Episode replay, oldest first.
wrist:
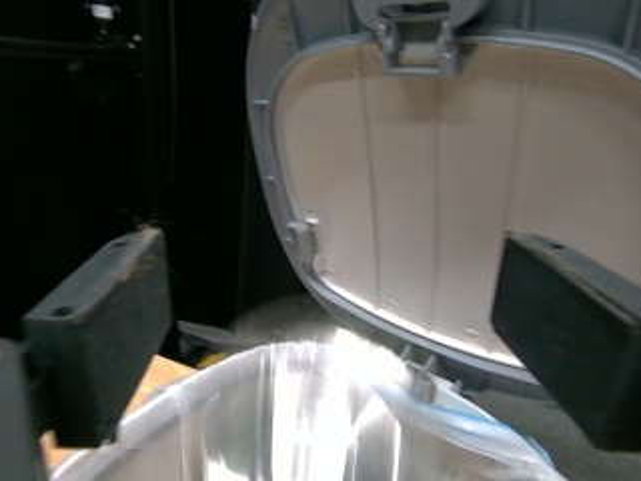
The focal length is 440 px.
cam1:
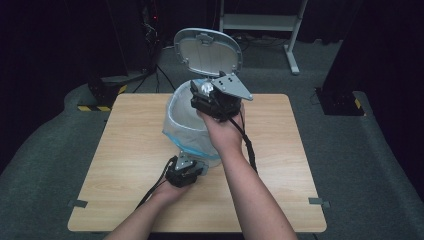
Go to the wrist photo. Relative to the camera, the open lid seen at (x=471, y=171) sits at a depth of 0.185 meters.
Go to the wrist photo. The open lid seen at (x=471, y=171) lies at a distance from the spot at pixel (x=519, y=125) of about 0.027 meters.
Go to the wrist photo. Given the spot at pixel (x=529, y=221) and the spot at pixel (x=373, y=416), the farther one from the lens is the spot at pixel (x=373, y=416).
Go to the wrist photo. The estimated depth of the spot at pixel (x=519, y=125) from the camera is 0.164 meters.
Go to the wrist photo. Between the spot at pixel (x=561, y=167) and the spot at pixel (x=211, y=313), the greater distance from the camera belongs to the spot at pixel (x=211, y=313).
